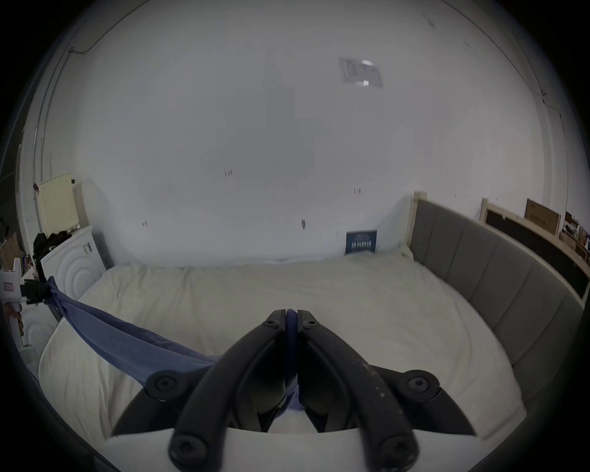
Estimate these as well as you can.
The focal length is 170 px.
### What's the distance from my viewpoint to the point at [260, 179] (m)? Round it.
about 0.77 metres

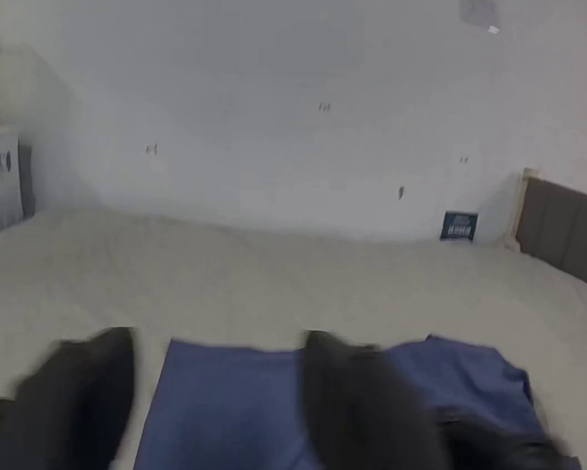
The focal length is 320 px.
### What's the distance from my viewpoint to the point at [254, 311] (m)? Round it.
about 0.65 metres

